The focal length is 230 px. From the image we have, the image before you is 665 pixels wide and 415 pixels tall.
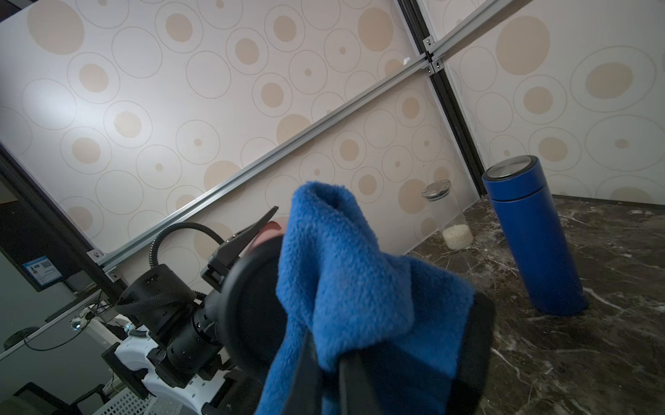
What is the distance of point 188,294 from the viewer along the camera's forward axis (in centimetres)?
30.3

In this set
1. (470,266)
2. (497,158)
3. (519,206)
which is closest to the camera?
(519,206)

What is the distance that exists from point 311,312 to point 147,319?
0.308 meters

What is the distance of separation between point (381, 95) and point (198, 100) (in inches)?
19.38

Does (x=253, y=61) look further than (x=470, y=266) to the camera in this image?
Yes

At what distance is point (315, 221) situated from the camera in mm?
85

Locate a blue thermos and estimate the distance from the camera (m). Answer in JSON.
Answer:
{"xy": [533, 237], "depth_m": 0.307}

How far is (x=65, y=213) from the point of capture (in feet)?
1.847

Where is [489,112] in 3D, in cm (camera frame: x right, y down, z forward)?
(42.4, -23.4, 62.4)

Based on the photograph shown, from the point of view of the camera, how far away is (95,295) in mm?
712

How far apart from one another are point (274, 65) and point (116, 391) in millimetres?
1343

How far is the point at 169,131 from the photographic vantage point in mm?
583

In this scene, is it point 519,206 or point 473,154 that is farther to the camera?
point 473,154

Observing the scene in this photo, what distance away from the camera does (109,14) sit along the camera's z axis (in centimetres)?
52.6

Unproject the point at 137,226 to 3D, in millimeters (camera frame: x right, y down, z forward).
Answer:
(-500, 49, 598)

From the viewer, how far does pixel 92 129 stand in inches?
21.68

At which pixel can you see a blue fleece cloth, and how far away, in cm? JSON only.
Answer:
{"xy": [342, 269], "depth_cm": 7.6}

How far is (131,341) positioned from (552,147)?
87.9 centimetres

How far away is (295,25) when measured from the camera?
23.94 inches
